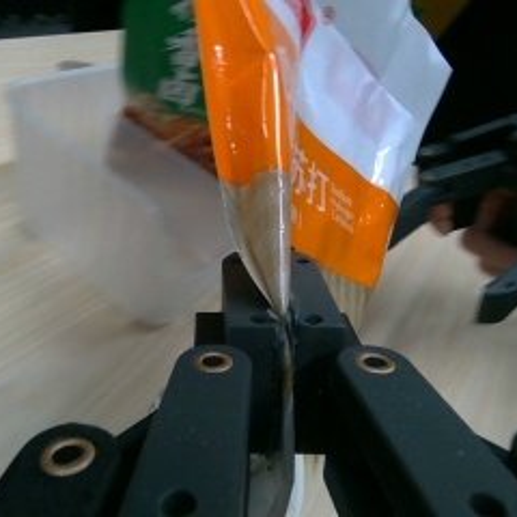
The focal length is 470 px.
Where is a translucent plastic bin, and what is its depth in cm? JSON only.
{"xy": [121, 201], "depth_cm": 22.4}
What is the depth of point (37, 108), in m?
0.279
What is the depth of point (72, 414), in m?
0.226
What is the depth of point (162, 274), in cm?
23.8
